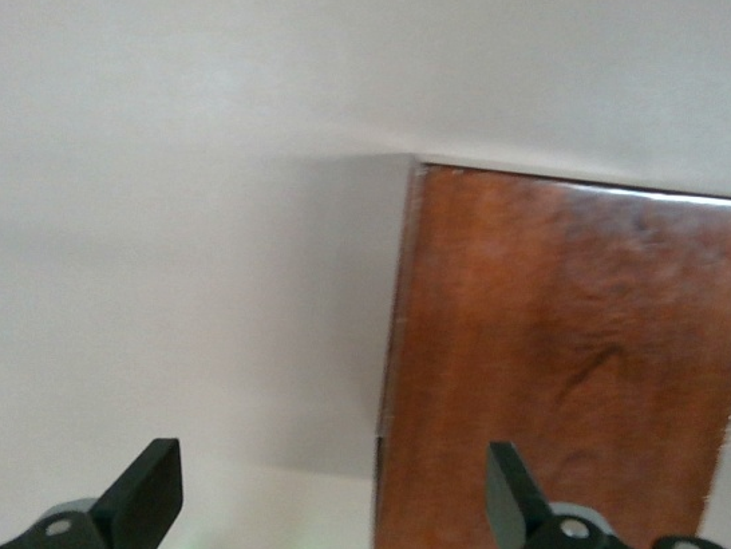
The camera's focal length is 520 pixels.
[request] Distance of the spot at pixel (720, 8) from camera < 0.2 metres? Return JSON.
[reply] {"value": false}
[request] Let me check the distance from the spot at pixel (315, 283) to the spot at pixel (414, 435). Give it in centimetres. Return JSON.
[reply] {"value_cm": 24.8}
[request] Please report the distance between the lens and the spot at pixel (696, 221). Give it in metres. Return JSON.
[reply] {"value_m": 0.353}
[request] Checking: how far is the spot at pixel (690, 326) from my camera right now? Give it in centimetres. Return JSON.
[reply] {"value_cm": 37.1}
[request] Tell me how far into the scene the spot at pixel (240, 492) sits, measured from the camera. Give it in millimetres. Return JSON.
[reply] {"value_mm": 679}
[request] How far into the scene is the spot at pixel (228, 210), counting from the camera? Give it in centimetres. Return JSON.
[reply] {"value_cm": 58.8}
